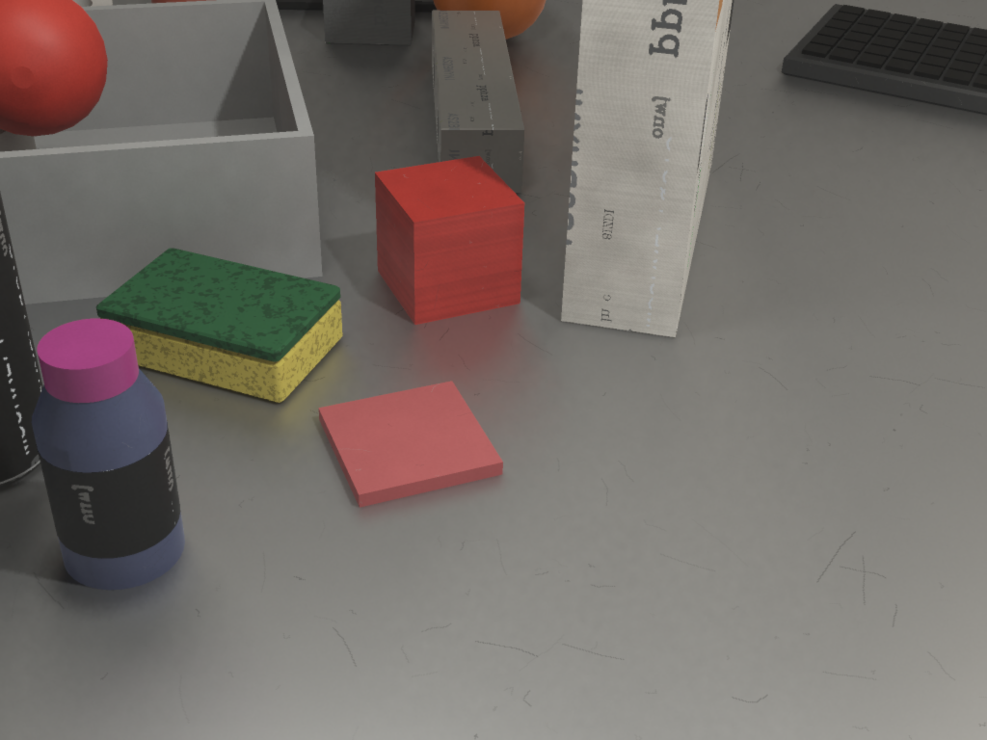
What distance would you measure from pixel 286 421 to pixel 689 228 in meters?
0.193

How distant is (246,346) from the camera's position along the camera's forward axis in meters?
0.517

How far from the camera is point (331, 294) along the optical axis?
1.807ft

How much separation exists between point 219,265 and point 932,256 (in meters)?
0.364

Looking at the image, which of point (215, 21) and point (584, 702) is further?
point (215, 21)

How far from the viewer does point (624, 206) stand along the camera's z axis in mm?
548

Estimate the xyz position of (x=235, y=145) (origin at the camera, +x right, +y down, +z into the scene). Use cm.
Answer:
(-11.8, -10.3, 56.9)

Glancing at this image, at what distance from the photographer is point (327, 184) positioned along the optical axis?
70.1 centimetres

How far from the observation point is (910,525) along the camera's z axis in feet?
1.560

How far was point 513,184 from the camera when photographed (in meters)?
0.694

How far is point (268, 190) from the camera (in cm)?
58.5

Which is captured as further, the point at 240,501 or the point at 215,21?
the point at 215,21

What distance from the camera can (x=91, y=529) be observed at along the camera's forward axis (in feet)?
1.379

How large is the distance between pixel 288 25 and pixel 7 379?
20.61 inches

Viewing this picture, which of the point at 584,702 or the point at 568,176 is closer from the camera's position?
the point at 584,702

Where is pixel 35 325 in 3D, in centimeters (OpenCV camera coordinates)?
(-21.1, -2.1, 57.5)

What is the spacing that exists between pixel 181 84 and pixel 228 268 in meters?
0.226
